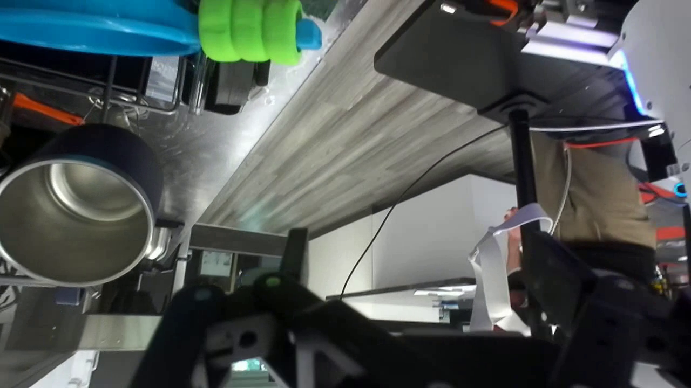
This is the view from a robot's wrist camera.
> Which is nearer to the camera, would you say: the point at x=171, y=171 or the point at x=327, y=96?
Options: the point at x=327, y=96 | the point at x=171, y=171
the point at x=171, y=171
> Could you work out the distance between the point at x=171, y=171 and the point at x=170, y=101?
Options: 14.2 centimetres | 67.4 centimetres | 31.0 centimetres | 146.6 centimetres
67.4 centimetres
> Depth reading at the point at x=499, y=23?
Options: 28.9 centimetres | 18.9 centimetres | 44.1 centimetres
44.1 centimetres
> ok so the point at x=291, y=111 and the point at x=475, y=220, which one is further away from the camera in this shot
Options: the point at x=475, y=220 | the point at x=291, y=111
the point at x=475, y=220
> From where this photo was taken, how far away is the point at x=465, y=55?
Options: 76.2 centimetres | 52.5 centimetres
52.5 centimetres
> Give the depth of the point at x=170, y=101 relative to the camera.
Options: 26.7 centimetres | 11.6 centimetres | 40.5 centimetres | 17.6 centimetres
40.5 centimetres
